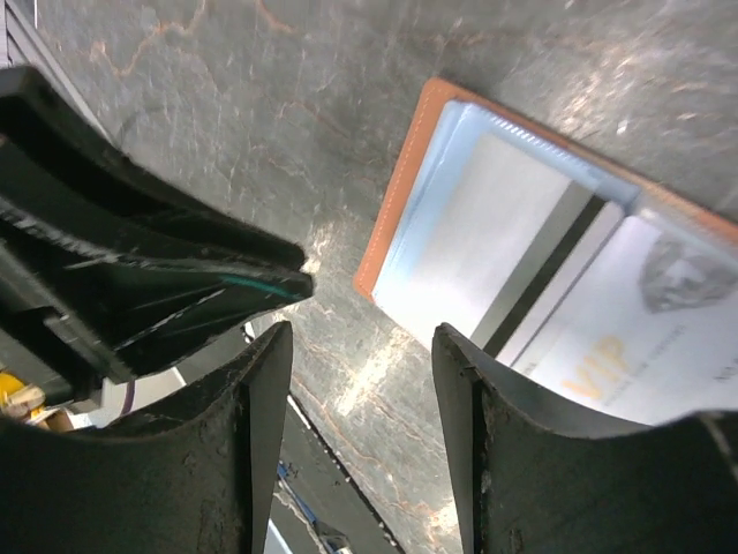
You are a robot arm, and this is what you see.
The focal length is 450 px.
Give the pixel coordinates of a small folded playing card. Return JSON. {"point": null}
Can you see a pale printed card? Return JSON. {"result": true}
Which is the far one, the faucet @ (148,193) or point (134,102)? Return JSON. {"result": null}
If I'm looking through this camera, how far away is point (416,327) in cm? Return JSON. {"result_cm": 19.9}
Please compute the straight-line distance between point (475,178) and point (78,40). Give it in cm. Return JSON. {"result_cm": 40.1}
